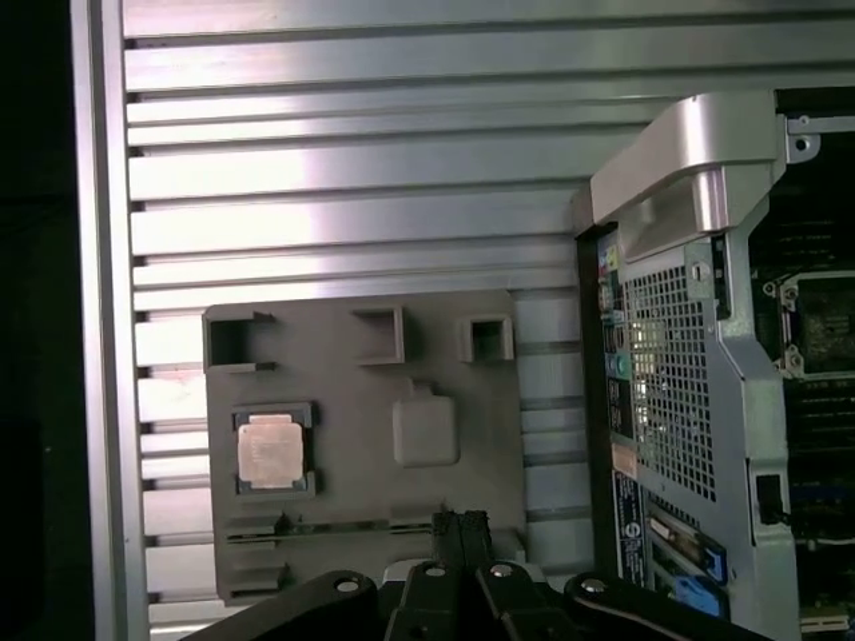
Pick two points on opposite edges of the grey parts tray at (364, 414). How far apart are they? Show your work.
Real size ≈ 21.8 cm
Edges: (209, 454), (520, 437)
Apparent size = √((520 − 209)² + (454 − 437)²) = 311 px
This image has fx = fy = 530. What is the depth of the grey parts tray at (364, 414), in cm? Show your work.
Depth = focal length × real size ÷ apparent size = 530 × 21.8 ÷ 311 = 37.2 cm
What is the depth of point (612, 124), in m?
0.386
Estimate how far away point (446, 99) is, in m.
0.385
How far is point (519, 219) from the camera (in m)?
0.384
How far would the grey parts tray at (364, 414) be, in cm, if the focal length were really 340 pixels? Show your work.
Depth = focal length × real size ÷ apparent size = 340 × 21.8 ÷ 311 = 23.8 cm
